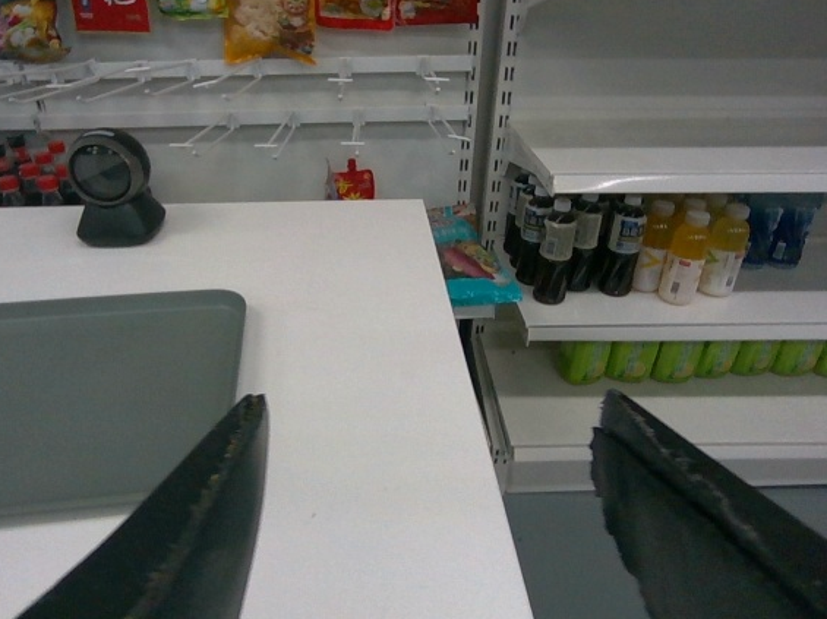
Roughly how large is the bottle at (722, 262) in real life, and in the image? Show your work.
Real size ≈ 18.2 cm
Opposite edges: (715, 296), (737, 204)
Apparent size = sqrt((737 - 715)^2 + (296 - 204)^2) = 95 px
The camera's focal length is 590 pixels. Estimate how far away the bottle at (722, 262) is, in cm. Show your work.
Distance from the camera = focal length * real size / apparent size = 590 * 18.2 / 95 = 113.0 cm
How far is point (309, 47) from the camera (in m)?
1.089
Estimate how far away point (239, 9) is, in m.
1.063
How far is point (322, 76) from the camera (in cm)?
116.4
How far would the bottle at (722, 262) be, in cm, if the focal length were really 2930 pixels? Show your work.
Distance from the camera = focal length * real size / apparent size = 2930 * 18.2 / 95 = 561.3 cm
